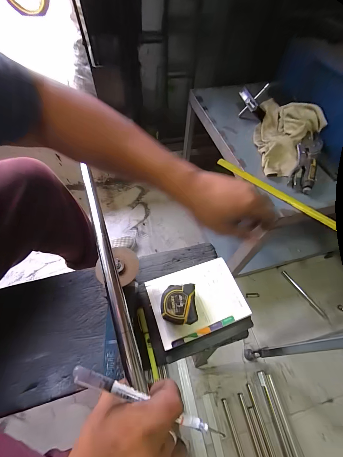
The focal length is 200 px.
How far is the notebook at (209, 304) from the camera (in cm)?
46.8
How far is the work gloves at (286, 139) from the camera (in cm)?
55.2
